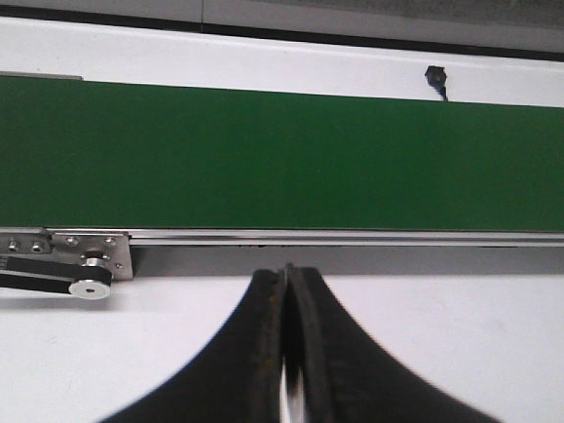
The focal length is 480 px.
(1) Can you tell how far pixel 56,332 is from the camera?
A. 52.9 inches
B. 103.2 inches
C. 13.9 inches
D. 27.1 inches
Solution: C. 13.9 inches
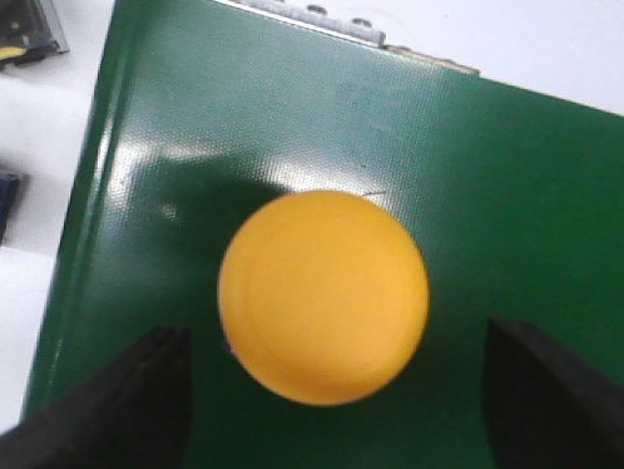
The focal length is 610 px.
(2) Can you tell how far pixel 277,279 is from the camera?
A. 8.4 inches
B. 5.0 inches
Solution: B. 5.0 inches
